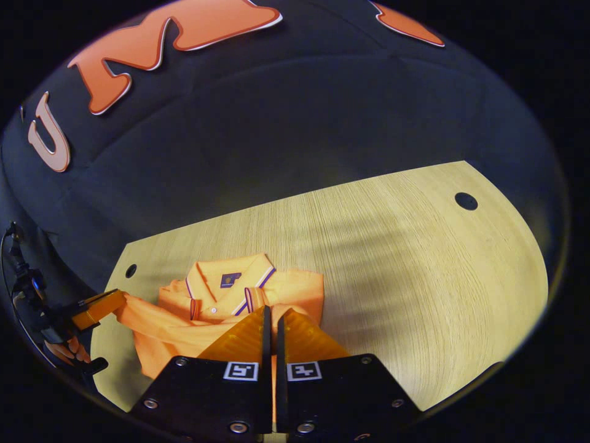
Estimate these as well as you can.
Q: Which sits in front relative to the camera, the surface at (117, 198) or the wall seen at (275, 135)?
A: the wall seen at (275, 135)
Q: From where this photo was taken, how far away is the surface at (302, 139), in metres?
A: ~0.307 m
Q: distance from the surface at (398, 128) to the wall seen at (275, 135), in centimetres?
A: ~22.5 cm
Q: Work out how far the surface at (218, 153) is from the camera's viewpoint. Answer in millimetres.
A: ~308 mm
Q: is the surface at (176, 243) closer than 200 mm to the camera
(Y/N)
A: N
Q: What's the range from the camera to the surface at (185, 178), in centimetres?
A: ~34.2 cm
